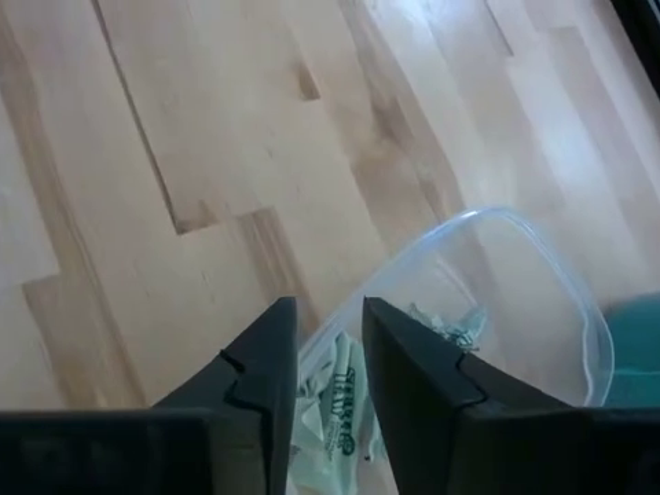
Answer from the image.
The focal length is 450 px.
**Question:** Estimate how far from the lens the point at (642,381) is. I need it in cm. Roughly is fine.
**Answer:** 19

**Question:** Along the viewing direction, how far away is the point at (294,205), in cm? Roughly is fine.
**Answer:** 20

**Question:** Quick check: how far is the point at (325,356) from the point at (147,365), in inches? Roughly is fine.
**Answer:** 3

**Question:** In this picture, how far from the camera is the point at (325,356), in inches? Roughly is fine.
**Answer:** 7

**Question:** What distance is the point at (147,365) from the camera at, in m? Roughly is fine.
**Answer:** 0.16

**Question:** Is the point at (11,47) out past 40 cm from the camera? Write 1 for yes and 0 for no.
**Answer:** 0

